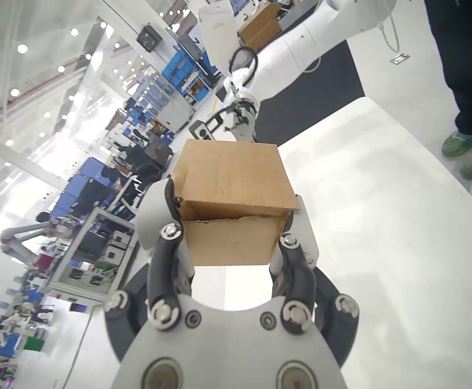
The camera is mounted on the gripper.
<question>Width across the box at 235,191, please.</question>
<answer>Around 0.069 meters.</answer>
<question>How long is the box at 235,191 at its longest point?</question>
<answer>Around 0.103 meters.</answer>
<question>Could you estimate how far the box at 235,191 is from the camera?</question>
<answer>Around 0.110 meters.</answer>
